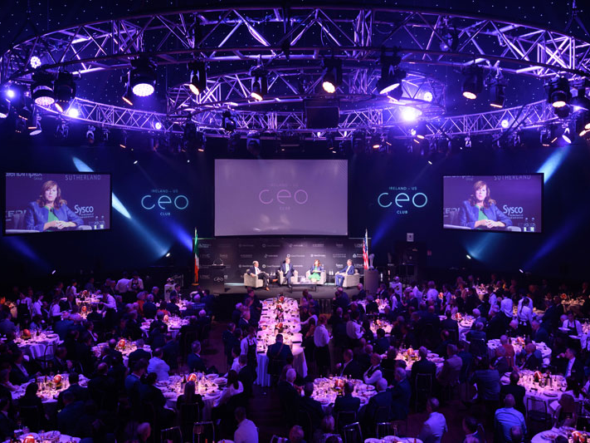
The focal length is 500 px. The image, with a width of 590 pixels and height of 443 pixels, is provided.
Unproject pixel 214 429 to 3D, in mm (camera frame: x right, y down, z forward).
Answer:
(-1164, 3001, 7199)

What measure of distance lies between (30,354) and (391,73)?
8.76m

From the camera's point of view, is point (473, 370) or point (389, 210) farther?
point (389, 210)

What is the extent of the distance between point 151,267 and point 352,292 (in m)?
7.52

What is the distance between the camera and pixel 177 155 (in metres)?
19.5

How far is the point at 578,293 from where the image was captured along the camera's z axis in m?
14.5

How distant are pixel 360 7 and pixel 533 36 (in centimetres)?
761

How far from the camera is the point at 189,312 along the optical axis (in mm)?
12541

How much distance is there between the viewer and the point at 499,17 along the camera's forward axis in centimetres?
778

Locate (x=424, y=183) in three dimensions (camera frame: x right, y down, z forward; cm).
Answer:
(513, -151, 1964)

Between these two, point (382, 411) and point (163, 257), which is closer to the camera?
point (382, 411)

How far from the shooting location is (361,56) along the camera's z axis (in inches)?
358

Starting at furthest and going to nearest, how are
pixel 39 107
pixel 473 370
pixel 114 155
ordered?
pixel 114 155
pixel 39 107
pixel 473 370

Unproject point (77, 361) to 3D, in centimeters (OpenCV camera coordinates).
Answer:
(-402, 258, 922)

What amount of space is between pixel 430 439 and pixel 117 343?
6.23 m

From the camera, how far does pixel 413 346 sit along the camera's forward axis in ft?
34.6

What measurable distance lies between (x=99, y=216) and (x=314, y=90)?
29.3 feet

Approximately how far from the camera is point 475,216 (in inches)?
700

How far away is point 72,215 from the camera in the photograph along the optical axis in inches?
645

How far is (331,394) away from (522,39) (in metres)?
7.51

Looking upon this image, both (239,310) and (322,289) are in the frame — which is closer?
(239,310)

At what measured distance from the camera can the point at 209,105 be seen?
1486 cm

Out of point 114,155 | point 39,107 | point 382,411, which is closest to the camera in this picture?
point 382,411
